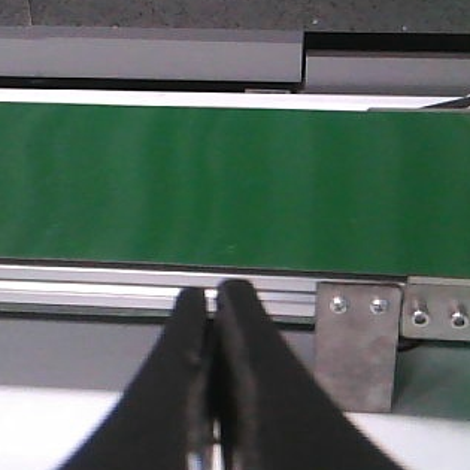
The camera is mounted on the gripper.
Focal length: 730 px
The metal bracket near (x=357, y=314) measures 3.3 centimetres across.
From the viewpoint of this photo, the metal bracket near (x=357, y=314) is 29.7 centimetres away.
